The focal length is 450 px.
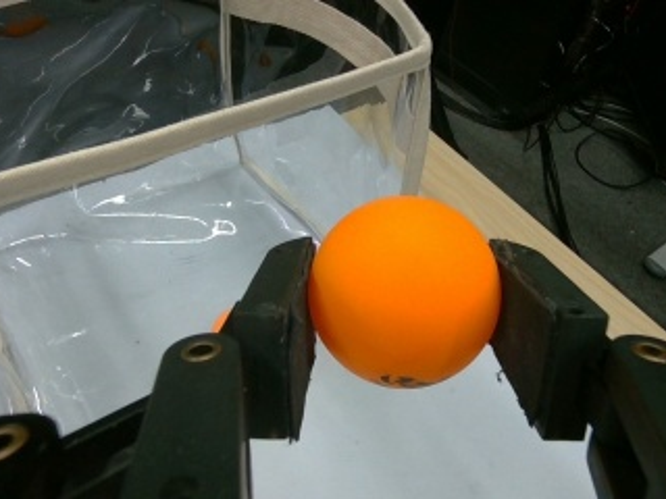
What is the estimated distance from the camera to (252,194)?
1.377 feet

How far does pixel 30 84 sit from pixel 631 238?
57.54 inches

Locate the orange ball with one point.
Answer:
(404,290)

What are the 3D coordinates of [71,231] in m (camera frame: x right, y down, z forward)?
(-0.211, -0.014, 0.381)

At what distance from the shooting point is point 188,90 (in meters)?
0.350

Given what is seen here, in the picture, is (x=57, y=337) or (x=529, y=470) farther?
(x=57, y=337)

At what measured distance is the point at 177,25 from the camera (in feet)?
0.979

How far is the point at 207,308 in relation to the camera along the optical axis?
34.9 centimetres

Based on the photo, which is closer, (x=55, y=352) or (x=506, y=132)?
(x=55, y=352)

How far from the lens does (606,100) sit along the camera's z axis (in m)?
1.696

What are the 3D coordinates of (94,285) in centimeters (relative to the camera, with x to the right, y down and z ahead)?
(-18.1, 2.8, 35.6)

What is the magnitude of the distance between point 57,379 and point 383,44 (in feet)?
0.996

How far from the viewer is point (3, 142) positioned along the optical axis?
0.301 metres

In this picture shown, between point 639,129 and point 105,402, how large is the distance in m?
1.891

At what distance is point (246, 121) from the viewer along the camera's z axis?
0.536ft

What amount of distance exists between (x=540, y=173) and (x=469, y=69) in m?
0.441

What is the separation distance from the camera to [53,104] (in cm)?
29.5

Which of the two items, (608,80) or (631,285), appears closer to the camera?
(631,285)
